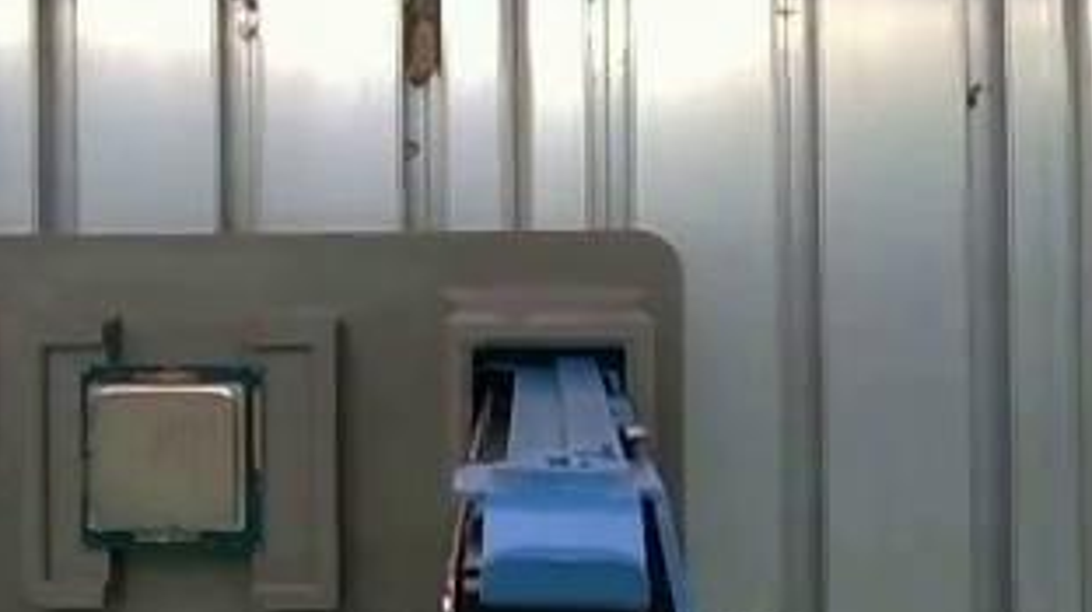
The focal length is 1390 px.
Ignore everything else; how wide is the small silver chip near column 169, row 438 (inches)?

Around 1.3 inches across.

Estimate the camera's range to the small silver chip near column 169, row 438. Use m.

Around 0.277 metres.

